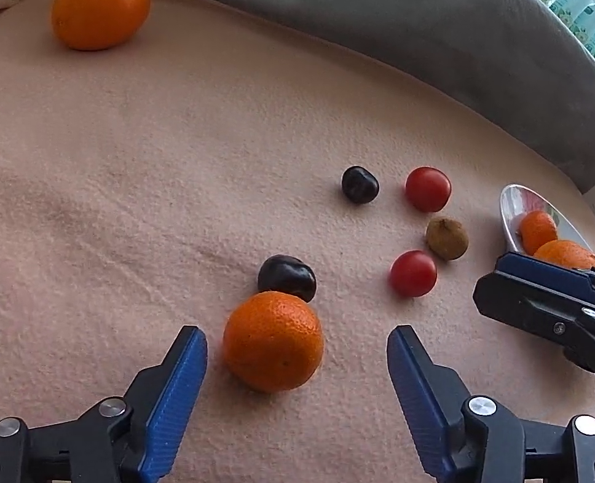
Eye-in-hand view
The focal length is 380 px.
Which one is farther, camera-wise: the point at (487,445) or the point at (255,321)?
The point at (255,321).
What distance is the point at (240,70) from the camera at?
10.6 inches.
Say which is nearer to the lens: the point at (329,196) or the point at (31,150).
The point at (31,150).
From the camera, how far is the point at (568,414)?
7.9 inches.
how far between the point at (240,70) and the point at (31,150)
6.8 inches.
